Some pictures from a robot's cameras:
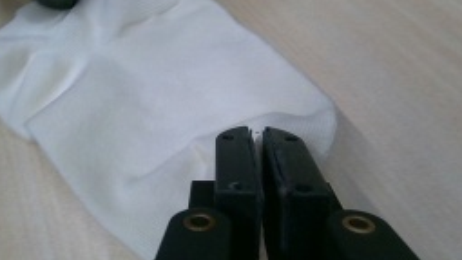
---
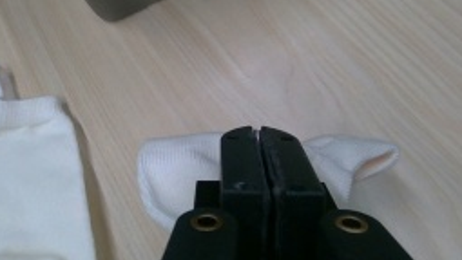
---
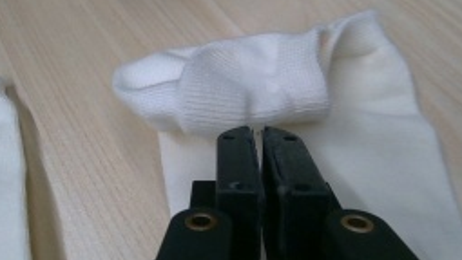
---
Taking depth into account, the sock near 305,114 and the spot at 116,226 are 0.068 metres apart.
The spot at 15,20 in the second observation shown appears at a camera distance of 0.225 metres.
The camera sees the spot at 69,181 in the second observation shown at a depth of 0.179 metres.
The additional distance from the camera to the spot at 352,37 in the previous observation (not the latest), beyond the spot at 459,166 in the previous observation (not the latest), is 0.035 metres.
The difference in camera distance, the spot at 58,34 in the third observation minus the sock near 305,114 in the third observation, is 0.051 metres.
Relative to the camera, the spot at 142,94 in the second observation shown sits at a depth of 0.201 metres.
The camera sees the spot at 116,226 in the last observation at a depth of 0.124 metres.
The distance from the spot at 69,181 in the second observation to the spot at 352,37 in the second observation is 0.164 metres.
